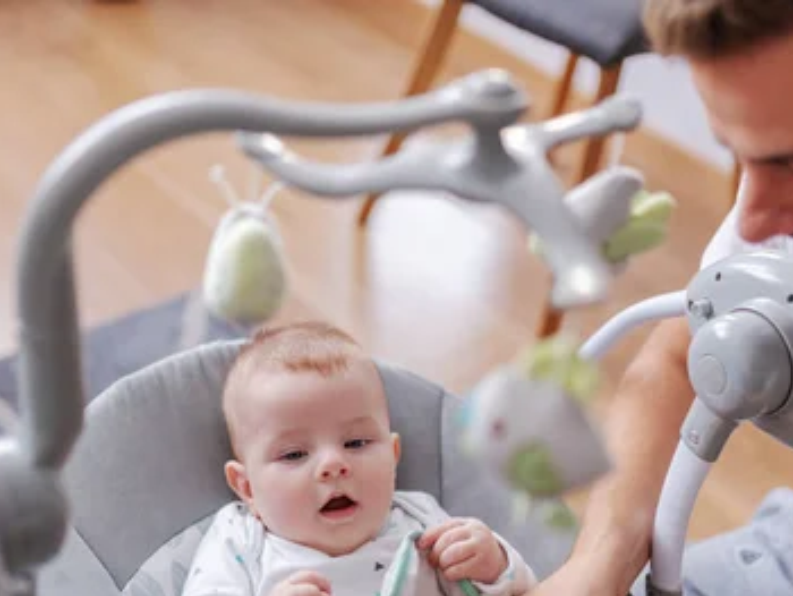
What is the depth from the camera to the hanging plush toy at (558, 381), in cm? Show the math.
Opposite edges: (646, 189), (557, 527)
True size across the view ≈ 16.6 cm
Size in pixels = √((646 − 557)² + (527 − 189)²) = 350 px
Focal length ≈ 1440 px
Depth = focal length × true size ÷ size in pixels = 1440 × 16.6 ÷ 350 = 68.3 cm
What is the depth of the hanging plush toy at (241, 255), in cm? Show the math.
Opposite edges: (219, 164), (188, 345)
True size across the view ≈ 12.2 cm
Size in pixels = √((219 − 188)² + (345 − 164)²) = 184 px
Depth = focal length × true size ÷ size in pixels = 1440 × 12.2 ÷ 184 = 95.5 cm
